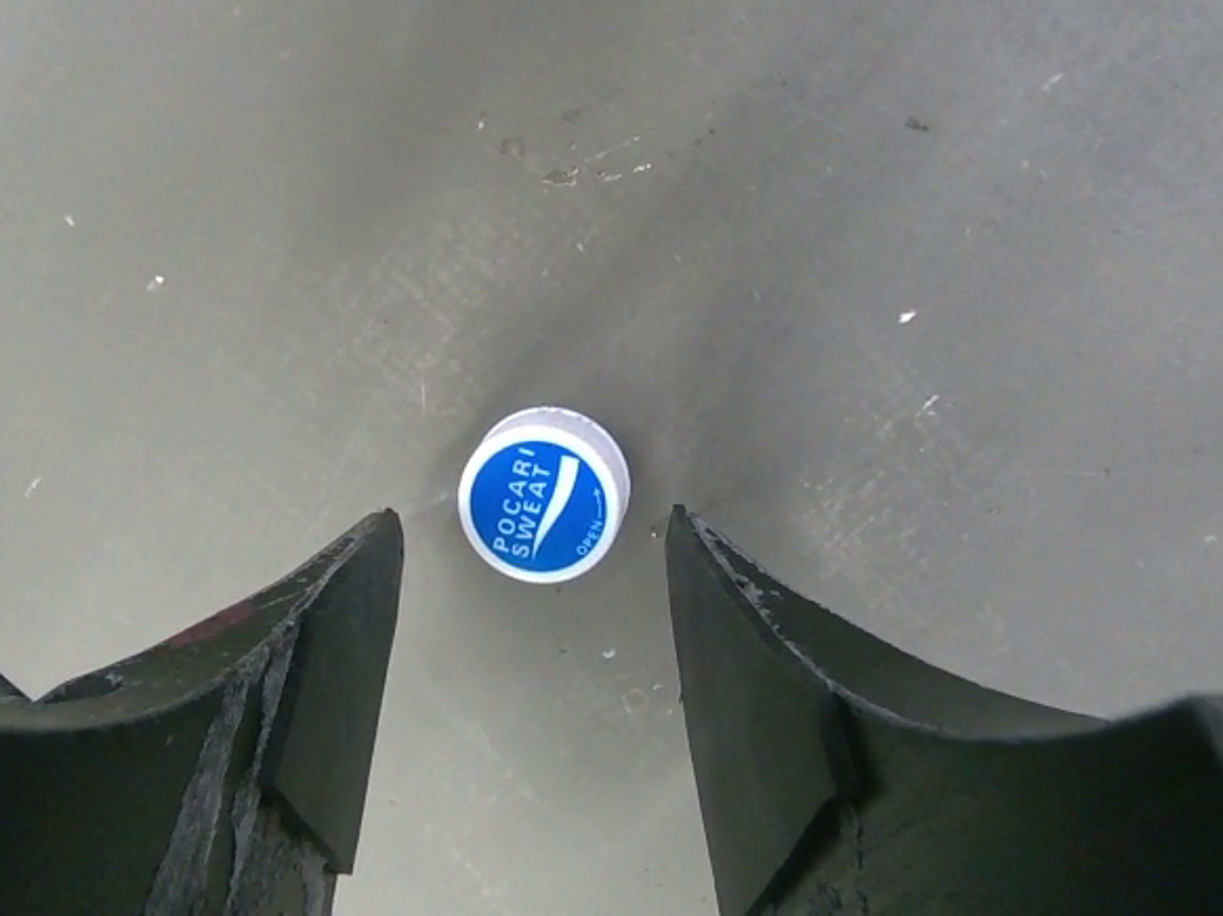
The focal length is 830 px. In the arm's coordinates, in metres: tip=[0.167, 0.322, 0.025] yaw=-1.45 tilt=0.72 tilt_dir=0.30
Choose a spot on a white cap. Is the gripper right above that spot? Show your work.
White cap: pixel (543, 494)
Spot straight below the gripper: (533, 530)
Offset right in the image ≈ 0.002 m
Offset up in the image ≈ 0.007 m
Image right, in the arm's axes = (cos(yaw), sin(yaw)) = (cos(-1.45), sin(-1.45)) = (0.121, -0.993)
Image up, in the arm's axes = (-sin(yaw), cos(yaw)) = (0.993, 0.121)
Move = offset right × image right + offset up × image up = 0.002 × (0.121, -0.993) + 0.007 × (0.993, 0.121) = (0.007, -0.001) m
Goal = tip + move = (0.167, 0.322) + (0.007, -0.001) = (0.174, 0.321) m
Length of the move = √(0.007² + (-0.001)²) = 0.007 m
Lined up (within 0.02 m)? 0.007 < 0.02, so yes
